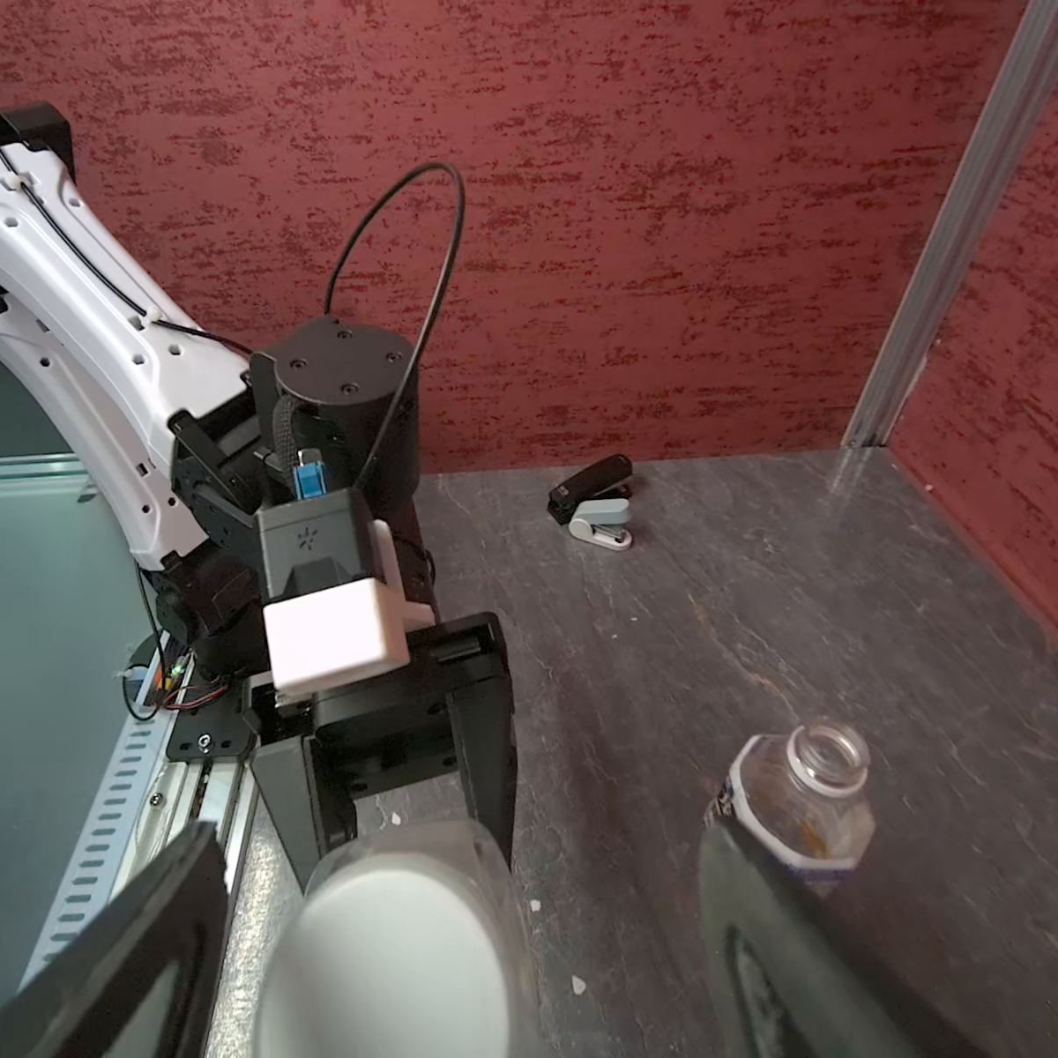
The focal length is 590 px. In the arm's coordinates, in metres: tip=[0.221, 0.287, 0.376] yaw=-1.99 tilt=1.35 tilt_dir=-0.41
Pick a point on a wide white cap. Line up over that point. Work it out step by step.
Wide white cap: at (388, 953)
Where the gripper would land: (458, 860)
Offset right in the image ≈ -0.010 m
Offset up in the image ≈ -0.011 m
Image right, in the arm's axes = (cos(yaw), sin(yaw)) = (cos(-1.99), sin(-1.99)) = (-0.407, -0.913)
Image up, in the arm's axes = (-sin(yaw), cos(yaw)) = (0.913, -0.407)
Move = offset right · image right + offset up · image up = -0.010 · (-0.407, -0.913) + (-0.011) · (0.913, -0.407) = (-0.006, 0.014) m
Goal = tip + move = (0.221, 0.287) + (-0.006, 0.014) = (0.215, 0.301) m
Length of the move = √((-0.006)² + 0.014²) = 0.015 m
Lined up before moving (within 0.02 m)? 0.015 < 0.02, so yes
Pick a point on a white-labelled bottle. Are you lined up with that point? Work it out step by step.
White-labelled bottle: at (800, 805)
Where the gripper would land: (458, 860)
Offset right in the image ≈ 0.151 m
Offset up in the image ≈ 0.093 m
Image right, in the arm's axes = (cos(yaw), sin(yaw)) = (cos(-1.99), sin(-1.99)) = (-0.407, -0.913)
Image up, in the arm's axes = (-sin(yaw), cos(yaw)) = (0.913, -0.407)
Move = offset right · image right + offset up · image up = 0.151 · (-0.407, -0.913) + 0.093 · (0.913, -0.407) = (0.023, -0.176) m
Goal = tip + move = (0.221, 0.287) + (0.023, -0.176) = (0.244, 0.111) m
Length of the move = √(0.023² + (-0.176)²) = 0.177 m
Lined up (within 0.02 m)? 0.177 ≥ 0.02, so no
